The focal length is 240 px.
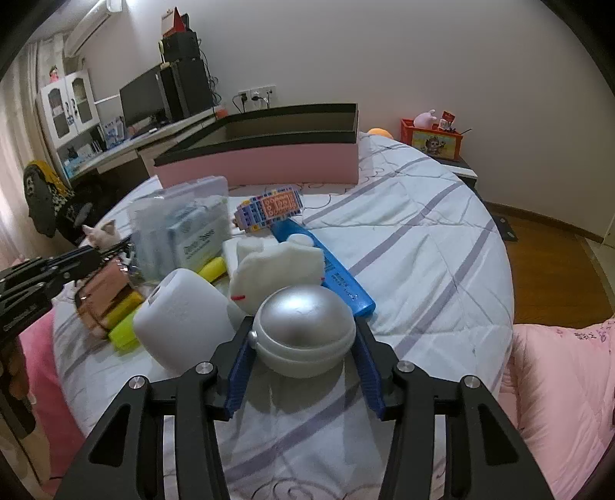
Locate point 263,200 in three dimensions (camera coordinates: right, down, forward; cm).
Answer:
(-2.7, -4.3, 15.6)

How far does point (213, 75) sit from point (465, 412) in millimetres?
1724

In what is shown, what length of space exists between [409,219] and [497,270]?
0.287 feet

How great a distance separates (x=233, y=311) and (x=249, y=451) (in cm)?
6.9

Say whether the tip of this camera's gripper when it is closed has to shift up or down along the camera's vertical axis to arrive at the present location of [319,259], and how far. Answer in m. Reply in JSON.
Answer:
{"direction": "up", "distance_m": 0.039}

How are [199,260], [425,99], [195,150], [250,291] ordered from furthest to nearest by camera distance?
[425,99] → [195,150] → [199,260] → [250,291]

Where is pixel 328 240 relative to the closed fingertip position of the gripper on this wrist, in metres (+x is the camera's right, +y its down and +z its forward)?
(0.018, -0.054, 0.049)

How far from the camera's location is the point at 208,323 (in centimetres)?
10.2

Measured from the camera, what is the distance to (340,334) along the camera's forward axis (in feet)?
0.277

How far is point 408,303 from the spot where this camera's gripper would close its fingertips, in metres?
0.063

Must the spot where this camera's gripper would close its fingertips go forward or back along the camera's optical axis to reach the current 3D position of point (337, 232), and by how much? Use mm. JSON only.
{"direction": "forward", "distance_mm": 55}

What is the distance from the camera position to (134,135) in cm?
128.1

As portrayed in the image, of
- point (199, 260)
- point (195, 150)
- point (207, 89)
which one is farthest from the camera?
point (207, 89)

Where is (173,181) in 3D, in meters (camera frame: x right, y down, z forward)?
(-0.182, -0.116, 0.287)

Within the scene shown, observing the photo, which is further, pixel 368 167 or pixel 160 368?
pixel 368 167

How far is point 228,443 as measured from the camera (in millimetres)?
84

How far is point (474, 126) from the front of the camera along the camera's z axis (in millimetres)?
969

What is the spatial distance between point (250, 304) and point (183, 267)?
0.055 m

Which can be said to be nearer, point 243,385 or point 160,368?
point 243,385

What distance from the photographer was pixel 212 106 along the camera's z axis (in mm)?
1168

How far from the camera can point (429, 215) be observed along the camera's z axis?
7.33 inches

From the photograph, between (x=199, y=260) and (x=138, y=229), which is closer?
(x=138, y=229)

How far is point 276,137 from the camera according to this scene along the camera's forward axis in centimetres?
22.4

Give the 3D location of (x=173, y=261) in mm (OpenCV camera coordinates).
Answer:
(-74, -1, 122)

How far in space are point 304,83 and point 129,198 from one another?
1.221 m

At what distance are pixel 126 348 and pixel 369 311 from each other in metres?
0.160

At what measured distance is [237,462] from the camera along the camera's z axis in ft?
0.253
